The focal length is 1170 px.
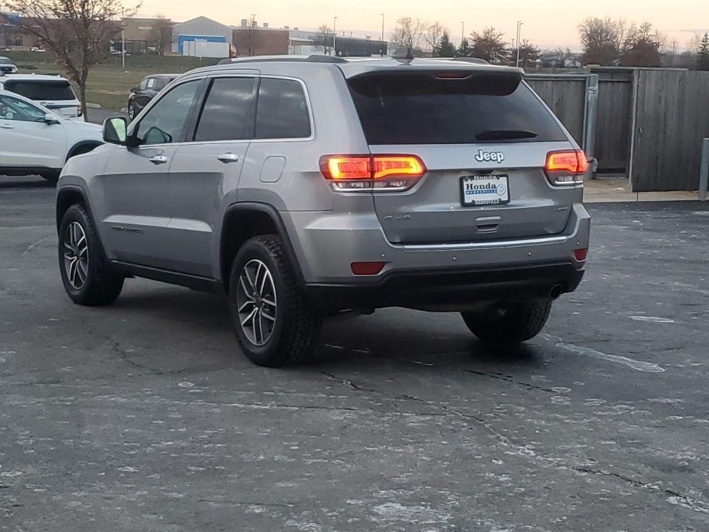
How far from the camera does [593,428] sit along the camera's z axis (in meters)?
5.65

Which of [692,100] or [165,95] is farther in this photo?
[692,100]

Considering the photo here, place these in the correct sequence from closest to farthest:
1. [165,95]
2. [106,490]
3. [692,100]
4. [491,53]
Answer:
[106,490]
[165,95]
[692,100]
[491,53]

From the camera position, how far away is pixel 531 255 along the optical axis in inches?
259

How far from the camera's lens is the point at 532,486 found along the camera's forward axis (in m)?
4.79

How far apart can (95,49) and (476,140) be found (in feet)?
86.3

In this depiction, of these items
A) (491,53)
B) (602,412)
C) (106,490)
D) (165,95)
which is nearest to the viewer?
(106,490)

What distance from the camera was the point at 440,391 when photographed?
6.32m

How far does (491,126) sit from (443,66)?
442mm

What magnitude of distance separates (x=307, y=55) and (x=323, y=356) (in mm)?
1846

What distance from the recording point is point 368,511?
449cm

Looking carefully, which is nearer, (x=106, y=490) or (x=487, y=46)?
(x=106, y=490)

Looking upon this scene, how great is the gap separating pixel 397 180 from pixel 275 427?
151 cm

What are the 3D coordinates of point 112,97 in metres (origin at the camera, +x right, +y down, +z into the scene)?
(-11.79, -8.22, 56.84)

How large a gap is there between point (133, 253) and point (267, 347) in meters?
1.84

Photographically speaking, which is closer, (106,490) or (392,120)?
(106,490)

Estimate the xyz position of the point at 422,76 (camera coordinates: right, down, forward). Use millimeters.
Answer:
(380, -1067, 6574)

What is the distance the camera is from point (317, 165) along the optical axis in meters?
6.33

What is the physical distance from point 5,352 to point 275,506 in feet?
10.8

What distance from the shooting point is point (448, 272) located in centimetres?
634

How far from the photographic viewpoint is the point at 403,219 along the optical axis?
6262 millimetres

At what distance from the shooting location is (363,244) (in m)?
6.20

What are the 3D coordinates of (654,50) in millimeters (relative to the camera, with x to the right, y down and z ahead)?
(17080, -12234, 66375)
